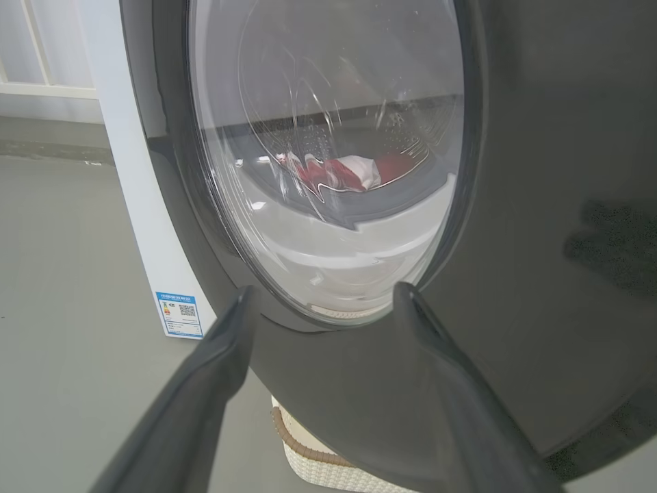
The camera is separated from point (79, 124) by 131 centimetres.
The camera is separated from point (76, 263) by 83 centimetres.
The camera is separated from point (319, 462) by 40 centimetres.
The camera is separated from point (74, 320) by 69 centimetres.
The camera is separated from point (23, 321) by 68 centimetres.
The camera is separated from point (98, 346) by 65 centimetres.
